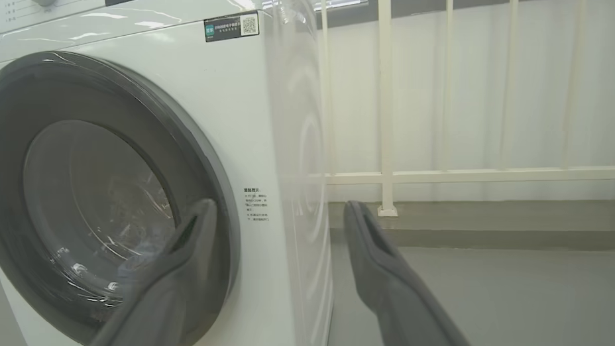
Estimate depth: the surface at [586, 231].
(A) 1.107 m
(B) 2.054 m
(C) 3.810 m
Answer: (A)
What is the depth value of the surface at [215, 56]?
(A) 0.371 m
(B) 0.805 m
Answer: (A)
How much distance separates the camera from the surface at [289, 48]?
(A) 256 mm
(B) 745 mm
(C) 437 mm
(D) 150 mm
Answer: (C)
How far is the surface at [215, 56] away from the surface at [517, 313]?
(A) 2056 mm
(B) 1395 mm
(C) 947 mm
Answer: (C)
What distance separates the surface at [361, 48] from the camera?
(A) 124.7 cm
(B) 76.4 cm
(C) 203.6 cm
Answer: (A)
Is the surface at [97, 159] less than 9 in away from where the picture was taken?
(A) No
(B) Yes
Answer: (A)
